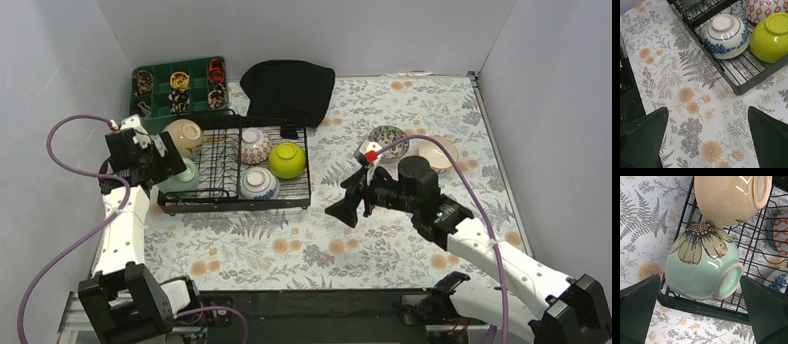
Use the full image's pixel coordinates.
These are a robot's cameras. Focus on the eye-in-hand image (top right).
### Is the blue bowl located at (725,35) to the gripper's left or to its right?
Right.

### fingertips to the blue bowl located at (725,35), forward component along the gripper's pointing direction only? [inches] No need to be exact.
About 8 inches.

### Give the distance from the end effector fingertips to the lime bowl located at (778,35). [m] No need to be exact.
About 0.22 metres.

